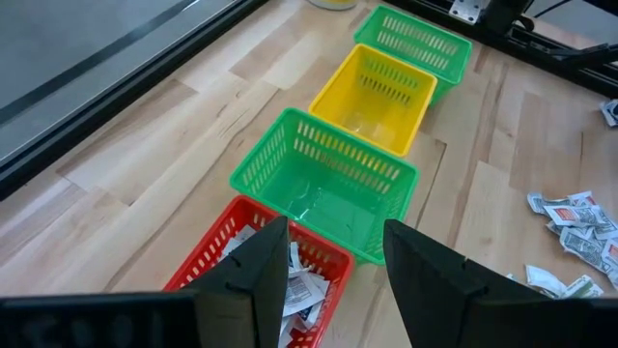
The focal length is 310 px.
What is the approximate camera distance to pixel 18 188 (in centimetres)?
29.7

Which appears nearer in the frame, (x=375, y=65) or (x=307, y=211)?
(x=307, y=211)

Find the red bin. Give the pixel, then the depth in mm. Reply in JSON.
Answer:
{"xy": [214, 246], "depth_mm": 255}

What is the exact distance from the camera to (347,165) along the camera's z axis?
0.344 m

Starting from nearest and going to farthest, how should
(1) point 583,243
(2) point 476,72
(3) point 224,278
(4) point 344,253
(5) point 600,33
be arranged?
(3) point 224,278 → (4) point 344,253 → (1) point 583,243 → (2) point 476,72 → (5) point 600,33

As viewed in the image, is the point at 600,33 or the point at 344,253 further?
the point at 600,33

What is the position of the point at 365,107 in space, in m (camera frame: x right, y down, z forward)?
(0.074, -0.095, 0.428)

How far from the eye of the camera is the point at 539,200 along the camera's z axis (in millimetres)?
379

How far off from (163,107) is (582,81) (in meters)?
0.667

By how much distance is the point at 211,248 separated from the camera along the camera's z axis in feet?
0.832

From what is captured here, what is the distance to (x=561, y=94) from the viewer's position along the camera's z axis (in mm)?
515

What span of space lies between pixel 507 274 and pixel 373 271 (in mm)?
147

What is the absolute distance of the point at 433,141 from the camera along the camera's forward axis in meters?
0.414

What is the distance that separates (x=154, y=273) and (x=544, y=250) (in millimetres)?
407

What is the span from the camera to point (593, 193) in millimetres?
406

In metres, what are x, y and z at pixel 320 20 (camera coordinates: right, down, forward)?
(0.014, -0.263, 0.524)

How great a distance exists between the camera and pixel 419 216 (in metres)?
0.350

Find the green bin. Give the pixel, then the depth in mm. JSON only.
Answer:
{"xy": [328, 179], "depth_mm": 355}

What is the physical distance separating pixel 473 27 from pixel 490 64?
0.080 m
